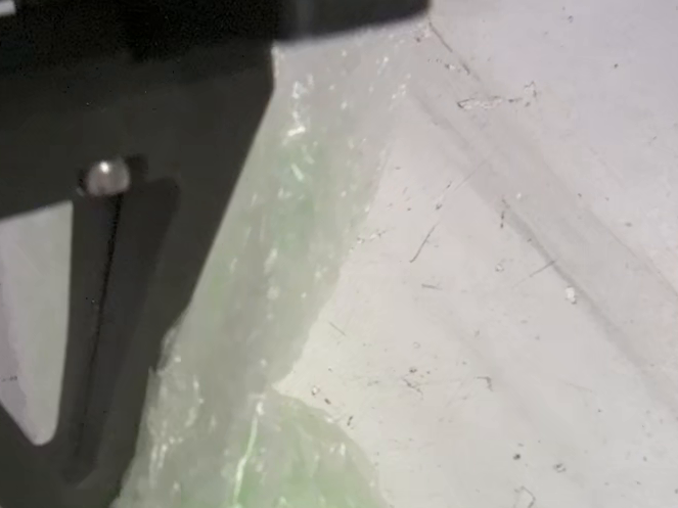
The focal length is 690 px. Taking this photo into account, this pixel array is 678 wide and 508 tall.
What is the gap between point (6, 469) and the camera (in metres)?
0.096

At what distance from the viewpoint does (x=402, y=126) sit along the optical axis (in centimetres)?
24.4

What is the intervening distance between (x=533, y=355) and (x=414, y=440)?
4.0 cm

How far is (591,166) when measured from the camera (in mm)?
234

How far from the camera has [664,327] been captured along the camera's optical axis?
0.700 feet

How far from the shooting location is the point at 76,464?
0.109m

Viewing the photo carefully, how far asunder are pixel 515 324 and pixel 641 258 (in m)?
0.038

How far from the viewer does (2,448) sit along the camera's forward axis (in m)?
0.093

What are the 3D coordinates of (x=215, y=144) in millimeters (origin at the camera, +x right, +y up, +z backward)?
(-17, 13, -94)

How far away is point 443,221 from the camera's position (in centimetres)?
23.0

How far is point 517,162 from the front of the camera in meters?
0.236

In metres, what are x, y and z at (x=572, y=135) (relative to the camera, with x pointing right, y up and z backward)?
(0.066, 0.031, -0.238)

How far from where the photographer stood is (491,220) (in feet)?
0.751

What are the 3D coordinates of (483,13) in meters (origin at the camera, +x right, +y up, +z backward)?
(0.043, 0.072, -0.259)

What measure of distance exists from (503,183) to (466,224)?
0.053ft
